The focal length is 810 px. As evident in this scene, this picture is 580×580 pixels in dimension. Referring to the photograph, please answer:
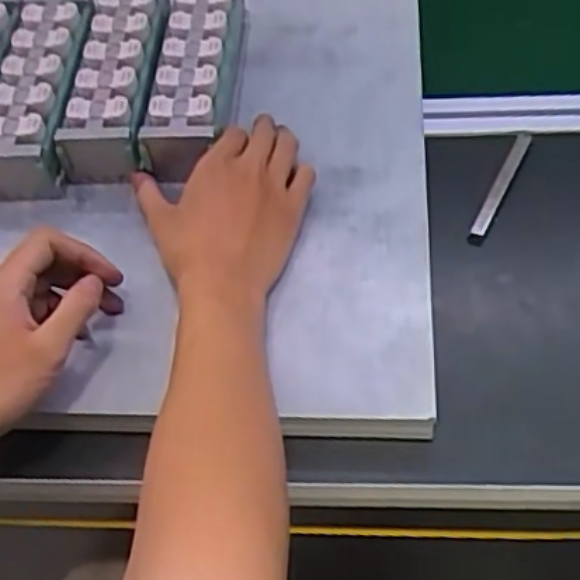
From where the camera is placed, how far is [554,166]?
0.609 m

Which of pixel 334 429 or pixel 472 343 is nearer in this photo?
pixel 334 429

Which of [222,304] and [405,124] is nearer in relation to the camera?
[222,304]

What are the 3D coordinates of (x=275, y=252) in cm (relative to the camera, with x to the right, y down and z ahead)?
(-0.9, -2.4, 52.4)

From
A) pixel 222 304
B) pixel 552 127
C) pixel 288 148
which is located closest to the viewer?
pixel 222 304

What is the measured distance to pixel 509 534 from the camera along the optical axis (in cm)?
54.2

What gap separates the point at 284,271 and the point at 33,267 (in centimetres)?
16.1

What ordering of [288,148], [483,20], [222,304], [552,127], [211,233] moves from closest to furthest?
[222,304] < [211,233] < [288,148] < [552,127] < [483,20]

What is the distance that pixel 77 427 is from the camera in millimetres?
495

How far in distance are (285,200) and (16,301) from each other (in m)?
0.187

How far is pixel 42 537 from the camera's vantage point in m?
1.106

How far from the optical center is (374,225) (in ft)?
1.790

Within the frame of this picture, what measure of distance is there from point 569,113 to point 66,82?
1.285ft

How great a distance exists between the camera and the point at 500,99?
0.648 metres

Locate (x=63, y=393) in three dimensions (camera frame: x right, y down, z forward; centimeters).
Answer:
(-13.8, 6.3, 49.1)

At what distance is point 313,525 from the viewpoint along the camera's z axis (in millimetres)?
549

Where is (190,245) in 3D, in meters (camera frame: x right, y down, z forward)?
(-0.063, -0.028, 0.516)

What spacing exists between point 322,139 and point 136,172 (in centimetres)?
13.7

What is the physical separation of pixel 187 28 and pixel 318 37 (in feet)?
0.347

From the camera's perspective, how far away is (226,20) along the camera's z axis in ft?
2.071

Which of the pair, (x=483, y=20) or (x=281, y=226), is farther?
(x=483, y=20)

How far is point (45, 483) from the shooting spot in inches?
19.61

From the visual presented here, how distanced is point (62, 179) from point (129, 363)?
0.562 ft
